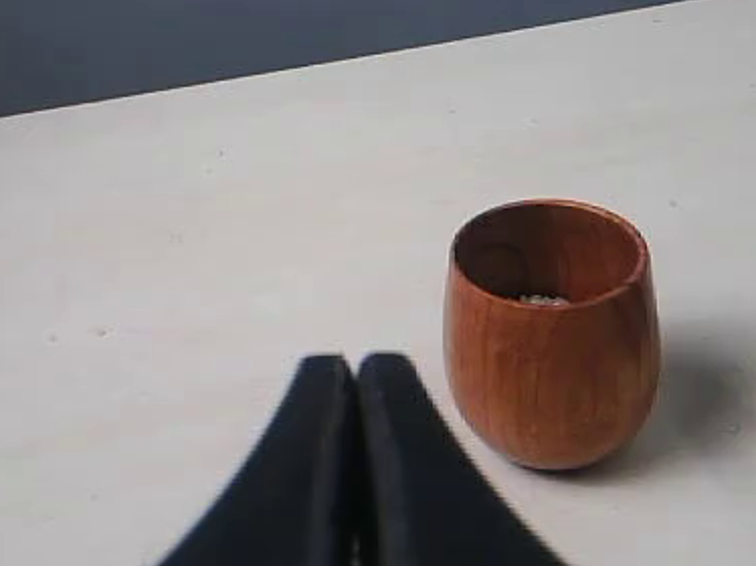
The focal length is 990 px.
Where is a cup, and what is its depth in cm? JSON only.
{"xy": [573, 332], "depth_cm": 31.6}
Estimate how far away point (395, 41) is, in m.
1.004
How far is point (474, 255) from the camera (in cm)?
36.9
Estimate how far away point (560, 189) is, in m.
0.532
